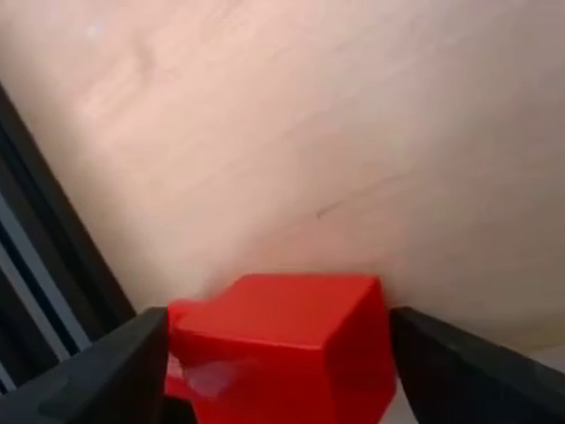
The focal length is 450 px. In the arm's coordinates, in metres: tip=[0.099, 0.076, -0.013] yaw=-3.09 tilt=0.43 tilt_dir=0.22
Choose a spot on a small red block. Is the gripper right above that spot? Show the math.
Small red block: at (284, 367)
Spot straight below the gripper: (279, 331)
Gap right in the image ≈ 0.010 m
Gap up in the image ≈ 0.010 m, ignoring height (the point only appears below the landing spot because of the viewpoint)
Image right, in the arm's axes = (cos(yaw), sin(yaw)) = (cos(-3.09), sin(-3.09)) = (-0.999, -0.052)
Image up, in the arm's axes = (-sin(yaw), cos(yaw)) = (0.052, -0.999)
Move = gap right × image right + gap up × image up = 0.010 × (-0.999, -0.052) + 0.010 × (0.052, -0.999) = (-0.009, -0.011) m
Target = tip + move = (0.099, 0.076) + (-0.009, -0.011) = (0.090, 0.065) m
Length of the move = √((-0.009)² + (-0.011)²) = 0.014 m
Lined up (within 0.02 m)? 0.014 < 0.02, so yes
